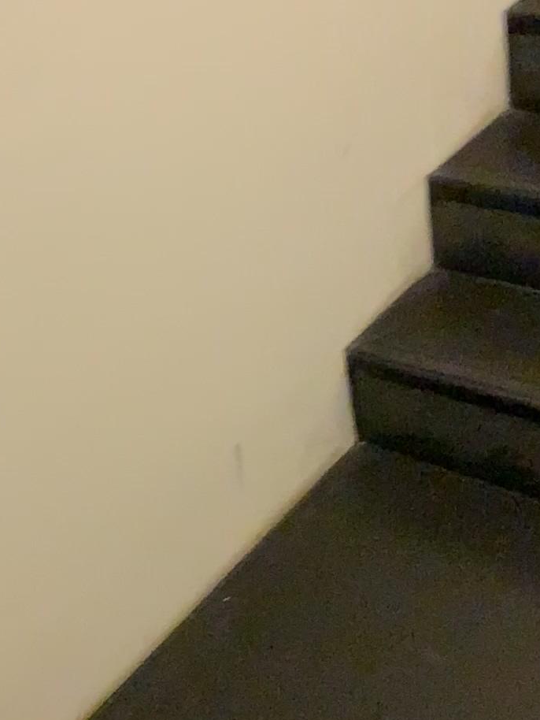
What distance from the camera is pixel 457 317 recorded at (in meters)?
2.00

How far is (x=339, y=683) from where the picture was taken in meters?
1.65

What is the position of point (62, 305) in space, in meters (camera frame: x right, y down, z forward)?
(-0.24, -0.06, 1.42)

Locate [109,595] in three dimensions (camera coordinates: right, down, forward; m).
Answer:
(-0.21, 0.31, 1.63)

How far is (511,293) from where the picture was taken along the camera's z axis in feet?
6.62

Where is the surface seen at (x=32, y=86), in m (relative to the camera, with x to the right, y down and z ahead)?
(-0.25, -0.29, 1.30)

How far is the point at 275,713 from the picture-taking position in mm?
1623

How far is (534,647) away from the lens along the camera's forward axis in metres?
1.65

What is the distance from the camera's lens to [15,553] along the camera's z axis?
1462 millimetres

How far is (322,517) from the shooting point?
75.4 inches

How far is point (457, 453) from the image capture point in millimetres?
1922

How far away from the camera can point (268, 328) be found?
1.78 m

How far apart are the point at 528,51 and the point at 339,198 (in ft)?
1.69
